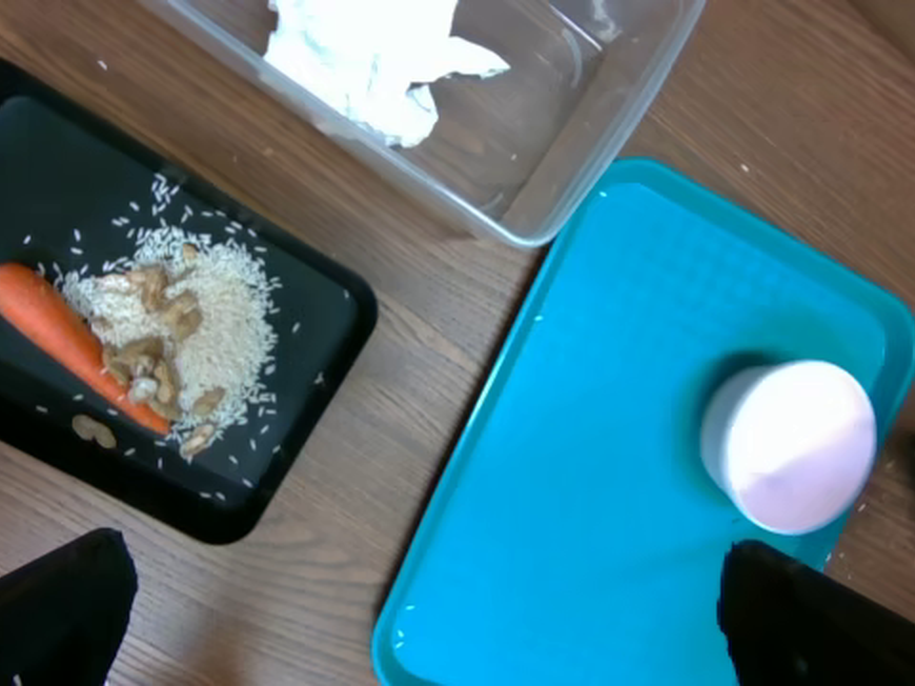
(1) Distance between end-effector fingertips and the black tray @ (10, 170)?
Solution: That's about 39.8 centimeters.
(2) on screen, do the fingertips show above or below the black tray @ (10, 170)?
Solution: In the camera image, the fingertips are below the black tray @ (10, 170).
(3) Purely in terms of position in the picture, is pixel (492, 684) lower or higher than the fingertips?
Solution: Pixel (492, 684) is lower in the picture.
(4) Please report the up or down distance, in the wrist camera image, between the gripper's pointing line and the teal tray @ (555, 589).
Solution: It's 28.7 centimeters down.
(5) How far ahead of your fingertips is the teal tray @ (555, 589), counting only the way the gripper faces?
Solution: About 25.6 centimeters along the axis.
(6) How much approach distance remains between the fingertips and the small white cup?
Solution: 29.0 centimeters.
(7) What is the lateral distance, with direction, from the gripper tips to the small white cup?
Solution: Close to 24.9 centimeters right.
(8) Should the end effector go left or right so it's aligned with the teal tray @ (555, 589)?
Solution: Pretty sure it's right.
